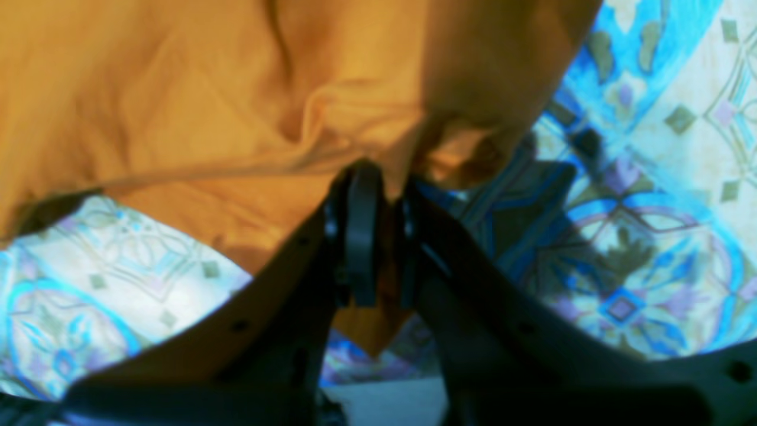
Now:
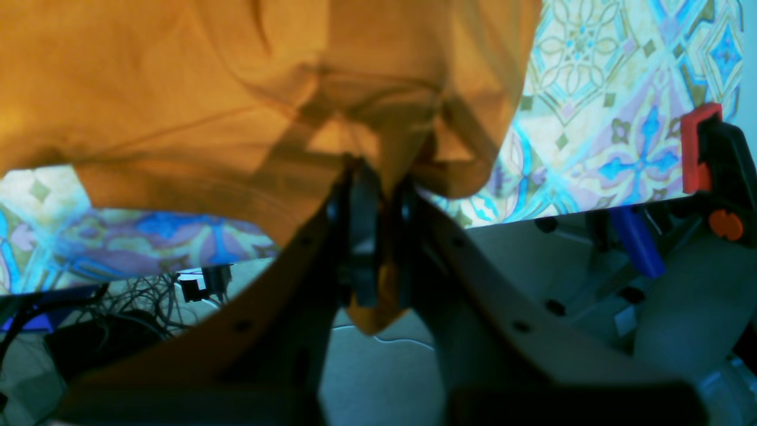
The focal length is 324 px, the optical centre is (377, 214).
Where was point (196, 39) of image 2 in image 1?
[317, 169]
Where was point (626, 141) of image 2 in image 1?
out of view
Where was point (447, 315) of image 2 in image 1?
on the gripper
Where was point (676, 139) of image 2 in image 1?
out of view
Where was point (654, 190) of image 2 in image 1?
out of view
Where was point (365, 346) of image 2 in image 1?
hidden
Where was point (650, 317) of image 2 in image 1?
out of view
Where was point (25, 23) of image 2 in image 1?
[172, 174]
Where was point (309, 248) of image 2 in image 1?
on the gripper
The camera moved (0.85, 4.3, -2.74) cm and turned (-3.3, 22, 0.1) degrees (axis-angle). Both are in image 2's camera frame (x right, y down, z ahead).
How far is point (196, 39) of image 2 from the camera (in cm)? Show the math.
Match in image 1: (317, 169)
Lens distortion: small
With the camera's turn undone = (317, 169) rotated by (3.3, -22, -0.1) degrees = (169, 141)
Shift in y = 141 - 39 = 102 px
Pixels from centre = 141 - 214 = -73 px
Depth = (focal length × move down - pixels from centre × move ahead) / shift = (324 × 4.3 - (-73) × (-2.74)) / 102 = (1393.2 - 200.02) / 102 = 1193.18 / 102 = 11.7 cm
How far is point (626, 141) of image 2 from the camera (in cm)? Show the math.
Match in image 1: out of view, so can't triangulate
Depth ≈ 19.5 cm
